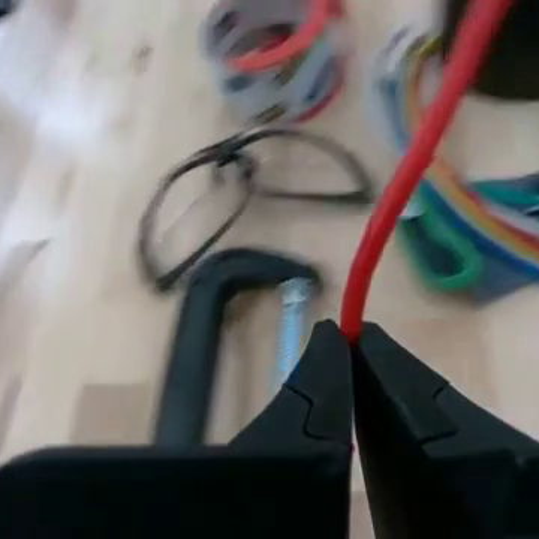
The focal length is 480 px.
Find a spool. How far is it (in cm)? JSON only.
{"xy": [285, 66], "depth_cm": 29.2}
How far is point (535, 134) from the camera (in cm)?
28.8
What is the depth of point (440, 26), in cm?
30.5
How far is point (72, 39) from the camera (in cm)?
43.5
